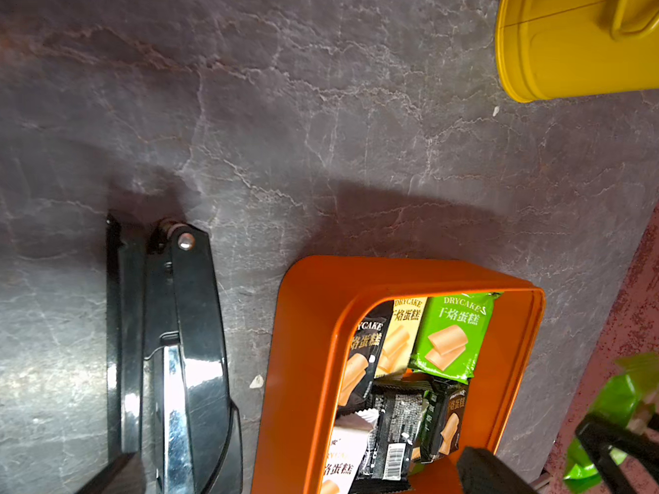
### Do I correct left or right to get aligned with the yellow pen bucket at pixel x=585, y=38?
Right.

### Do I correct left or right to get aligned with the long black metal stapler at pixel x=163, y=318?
Left.

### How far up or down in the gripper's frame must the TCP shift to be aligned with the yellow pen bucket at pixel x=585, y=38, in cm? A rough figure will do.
Up 12 cm.

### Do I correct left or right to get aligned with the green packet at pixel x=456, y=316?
Right.

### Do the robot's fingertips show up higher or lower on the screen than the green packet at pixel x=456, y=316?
Lower.

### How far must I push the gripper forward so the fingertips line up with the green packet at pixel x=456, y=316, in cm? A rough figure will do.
14 cm.

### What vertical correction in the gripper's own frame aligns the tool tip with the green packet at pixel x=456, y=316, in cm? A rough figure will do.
Down 4 cm.

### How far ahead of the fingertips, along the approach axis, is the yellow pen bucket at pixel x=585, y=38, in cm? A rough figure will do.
15 cm.

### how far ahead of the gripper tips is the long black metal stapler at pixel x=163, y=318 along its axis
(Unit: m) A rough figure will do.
0.05 m.

